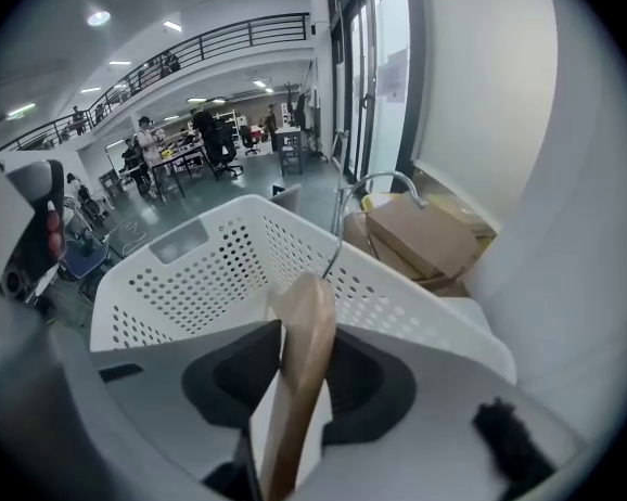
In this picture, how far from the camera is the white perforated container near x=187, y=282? It's about 21.7 cm away.
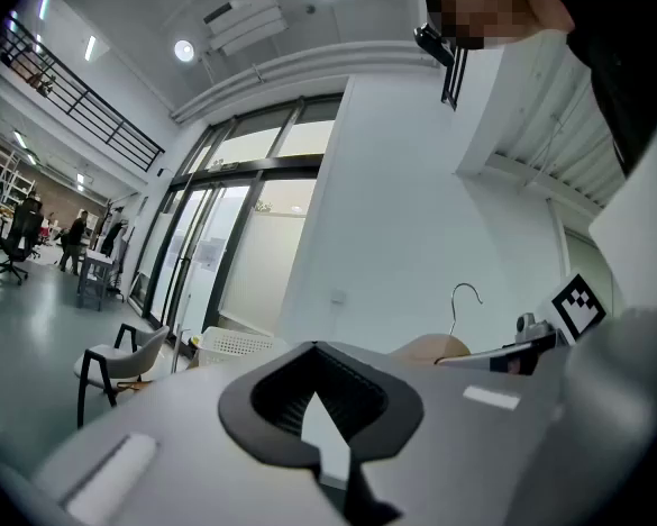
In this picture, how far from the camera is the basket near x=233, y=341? It's about 66.5 cm away.
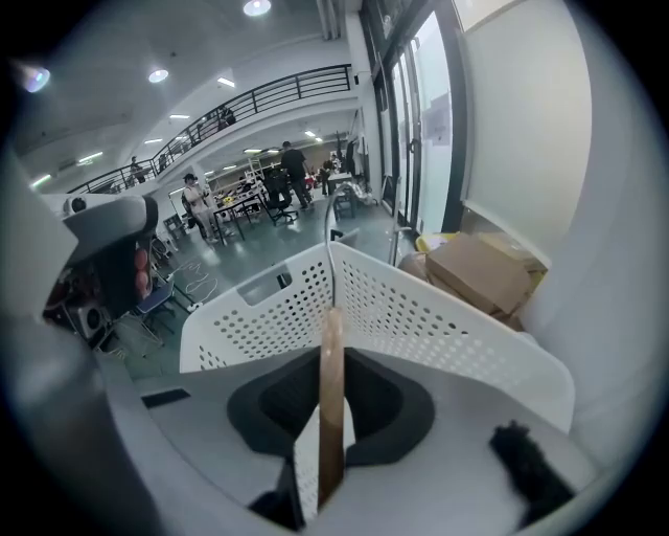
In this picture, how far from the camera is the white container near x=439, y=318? It's about 15.8 cm away.
